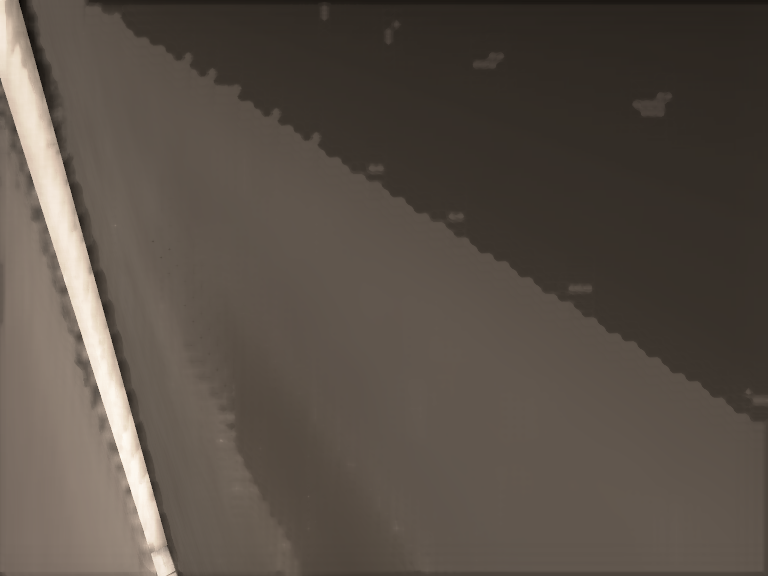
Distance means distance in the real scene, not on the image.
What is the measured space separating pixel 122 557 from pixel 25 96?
1.518 metres

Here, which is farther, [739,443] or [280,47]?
[280,47]

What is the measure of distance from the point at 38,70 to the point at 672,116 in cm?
150.2

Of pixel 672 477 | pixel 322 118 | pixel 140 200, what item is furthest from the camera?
pixel 140 200

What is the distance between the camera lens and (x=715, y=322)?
70mm

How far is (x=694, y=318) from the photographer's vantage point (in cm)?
7.3

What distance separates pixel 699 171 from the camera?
0.067 metres

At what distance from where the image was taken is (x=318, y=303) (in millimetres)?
183

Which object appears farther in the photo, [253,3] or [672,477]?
[253,3]

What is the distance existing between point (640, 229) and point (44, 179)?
1610 mm

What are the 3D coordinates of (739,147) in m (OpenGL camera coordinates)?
(0.047, 0.019, -0.063)

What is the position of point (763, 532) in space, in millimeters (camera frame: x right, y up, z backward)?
(58, -37, -72)

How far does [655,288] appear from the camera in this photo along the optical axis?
76 millimetres

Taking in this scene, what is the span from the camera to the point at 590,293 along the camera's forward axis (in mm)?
86

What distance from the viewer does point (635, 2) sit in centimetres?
6.8

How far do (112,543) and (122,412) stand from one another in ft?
6.889

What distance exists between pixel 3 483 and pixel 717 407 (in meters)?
0.087

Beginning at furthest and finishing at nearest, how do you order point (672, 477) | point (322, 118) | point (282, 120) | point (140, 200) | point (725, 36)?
1. point (140, 200)
2. point (282, 120)
3. point (322, 118)
4. point (672, 477)
5. point (725, 36)

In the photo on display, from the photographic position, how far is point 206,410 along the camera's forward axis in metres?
0.450

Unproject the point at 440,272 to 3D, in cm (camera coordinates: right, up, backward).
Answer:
(1.4, 0.4, -11.9)

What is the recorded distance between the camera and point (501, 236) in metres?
0.100

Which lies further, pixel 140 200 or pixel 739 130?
pixel 140 200

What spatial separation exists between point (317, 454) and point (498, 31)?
197mm
